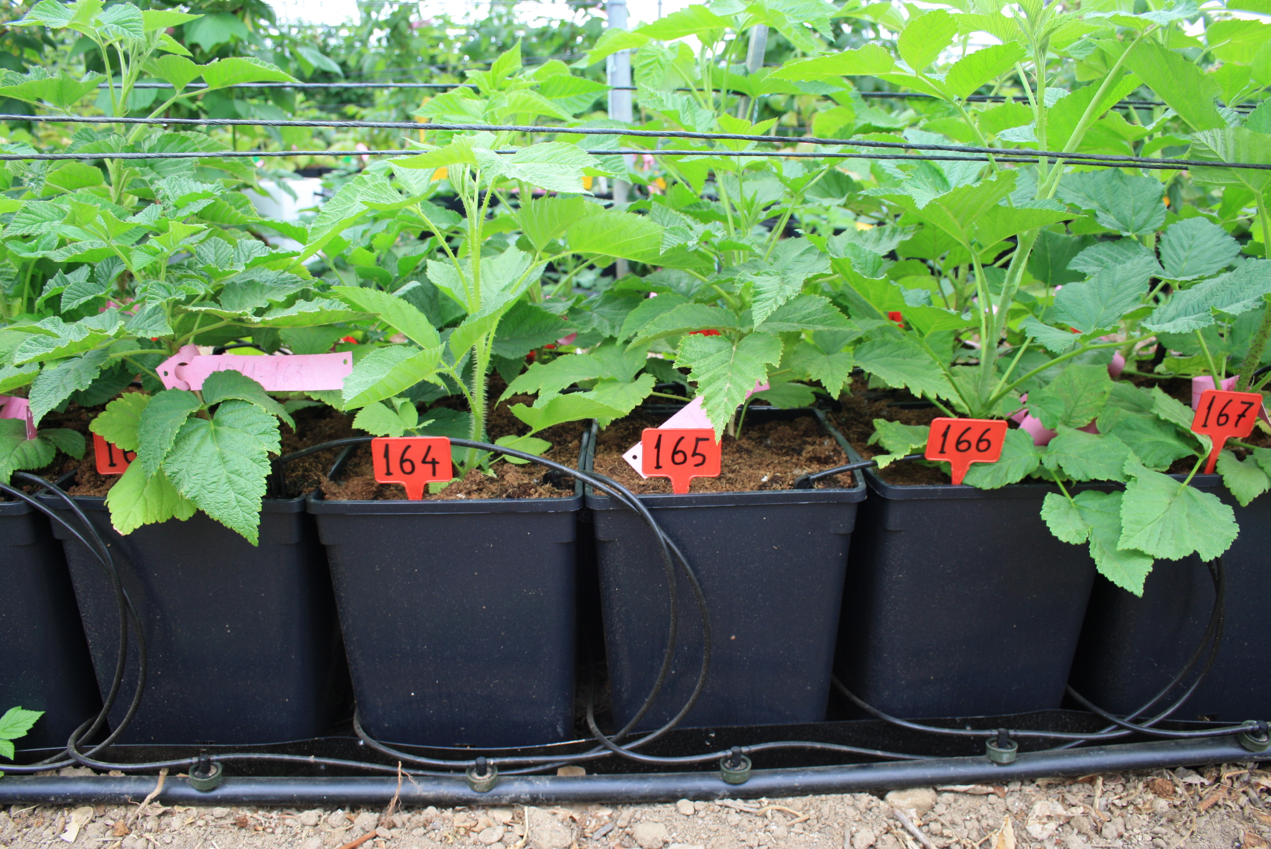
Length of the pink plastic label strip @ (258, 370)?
144 mm.
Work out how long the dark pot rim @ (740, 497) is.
199 mm.
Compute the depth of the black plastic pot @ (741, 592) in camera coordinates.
680 mm.
